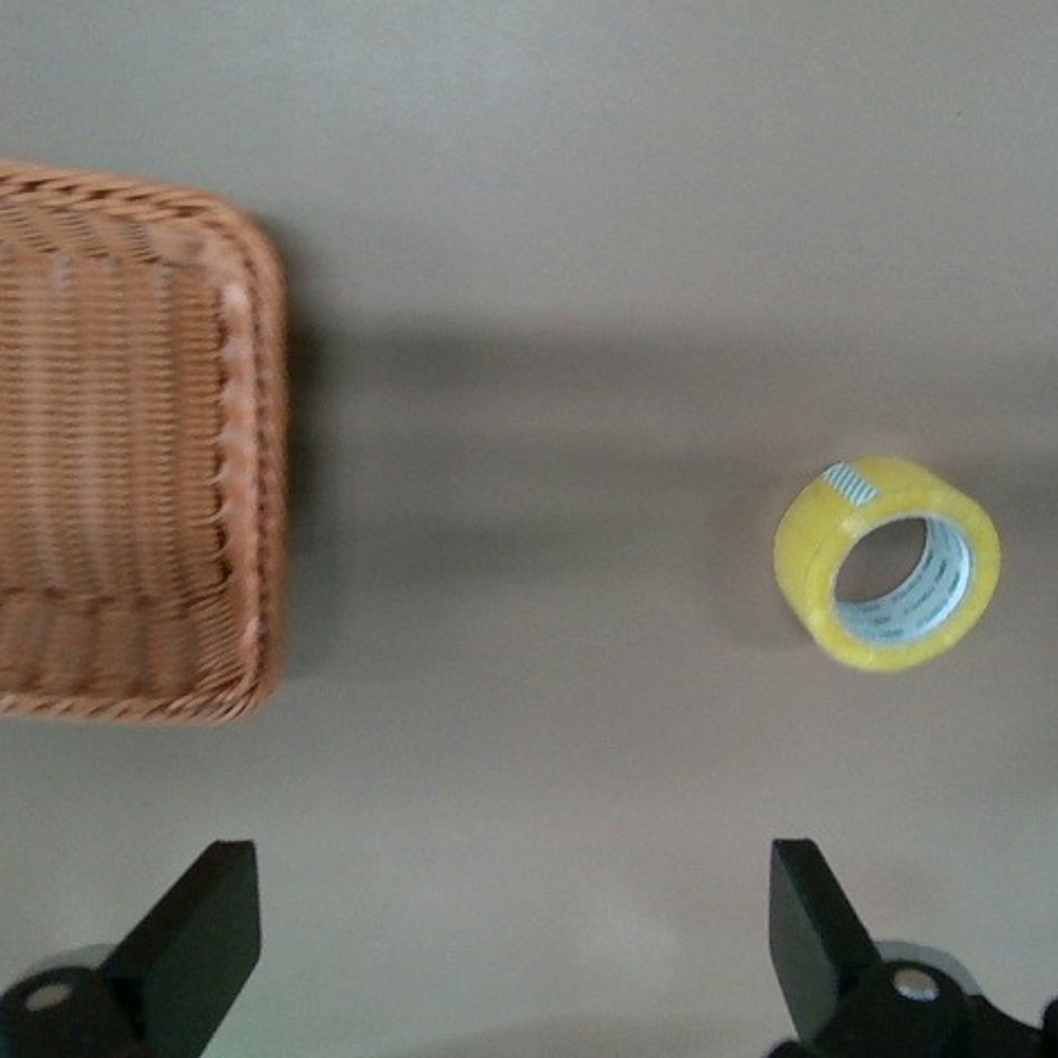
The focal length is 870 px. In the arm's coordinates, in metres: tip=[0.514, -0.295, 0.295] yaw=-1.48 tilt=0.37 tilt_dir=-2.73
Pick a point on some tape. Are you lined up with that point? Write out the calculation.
Tape: pixel (889, 562)
Where the gripper would land: (475, 404)
Gap right in the picture ≈ 0.233 m
Gap up in the picture ≈ -0.108 m
Picture right, in the arm's axes = (cos(yaw), sin(yaw)) = (cos(-1.48), sin(-1.48)) = (0.091, -0.996)
Picture up, in the arm's axes = (-sin(yaw), cos(yaw)) = (0.996, 0.091)
Move = gap right * picture right + gap up * picture up = 0.233 * (0.091, -0.996) + (-0.108) * (0.996, 0.091) = (-0.086, -0.242) m
Goal = tip + move = (0.514, -0.295) + (-0.086, -0.242) = (0.428, -0.537) m
Length of the move = sqrt((-0.086)^2 + (-0.242)^2) = 0.257 m
Lined up (within 0.02 m)? 0.257 >= 0.02, so no
